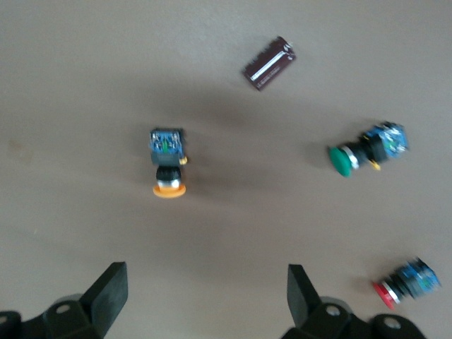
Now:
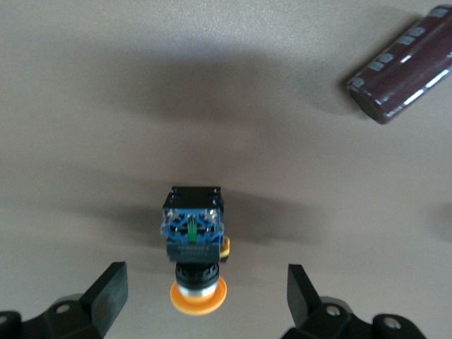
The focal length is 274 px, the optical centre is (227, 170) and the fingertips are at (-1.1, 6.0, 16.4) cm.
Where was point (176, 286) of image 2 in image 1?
[156, 182]
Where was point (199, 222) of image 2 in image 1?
[168, 141]
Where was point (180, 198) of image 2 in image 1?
[159, 129]
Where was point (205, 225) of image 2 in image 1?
[171, 143]
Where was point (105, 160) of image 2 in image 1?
[120, 111]
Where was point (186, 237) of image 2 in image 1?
[162, 150]
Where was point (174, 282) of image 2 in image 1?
[155, 184]
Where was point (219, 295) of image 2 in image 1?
[181, 189]
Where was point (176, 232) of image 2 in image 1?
[157, 147]
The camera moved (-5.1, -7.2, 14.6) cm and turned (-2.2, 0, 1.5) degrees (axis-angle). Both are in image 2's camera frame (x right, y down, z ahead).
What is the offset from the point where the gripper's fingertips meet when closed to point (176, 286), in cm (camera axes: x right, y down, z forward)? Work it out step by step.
In image 1: (156, 182)
Lens distortion: small
Without the rotation = (156, 182) rotated by (2.2, 0, -1.5) degrees = (156, 173)
Disparity in y = 173 - 286 = -113 px
Pixels from centre = 173 - 170 = 3 px
Depth = (focal length × move down - pixels from centre × move ahead) / disparity = (274 × (-7.2) - 3 × 14.6) / (-113) = (-1972.8 - 43.8) / (-113) = -2016.6 / (-113) = 17.8 cm
Right of the camera = (x - centre x) × depth / focal length = (176 - 227) × 17.8 / 274 = -3.3 cm
Down from the camera = (y - centre y) × depth / focal length = (286 - 170) × 17.8 / 274 = 7.5 cm
Offset = (right, down, depth) - fingertips = (-3.3, 7.5, 17.8) - (-1.1, 6.0, 16.4) = (-2.2, 1.5, 1.4) cm
If I closed now, would that point be between the fingertips? maybe
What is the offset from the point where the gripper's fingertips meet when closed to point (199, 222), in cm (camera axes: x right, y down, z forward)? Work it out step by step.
In image 1: (168, 141)
Lens distortion: small
Without the rotation = (168, 141) rotated by (2.2, 0, -1.5) degrees = (167, 132)
Disparity in y = 132 - 222 = -90 px
Pixels from centre = 132 - 170 = -38 px
Depth = (focal length × move down - pixels from centre × move ahead) / disparity = (274 × (-7.2) - (-38) × 14.6) / (-90) = (-1972.8 - (-554.8)) / (-90) = -1418 / (-90) = 15.8 cm
Right of the camera = (x - centre x) × depth / focal length = (199 - 227) × 15.8 / 274 = -1.6 cm
Down from the camera = (y - centre y) × depth / focal length = (222 - 170) × 15.8 / 274 = 3.0 cm
Offset = (right, down, depth) - fingertips = (-1.6, 3.0, 15.8) - (-1.1, 6.0, 16.4) = (-0.5, -3.0, -0.6) cm
If I closed now, would that point be between the fingertips? no
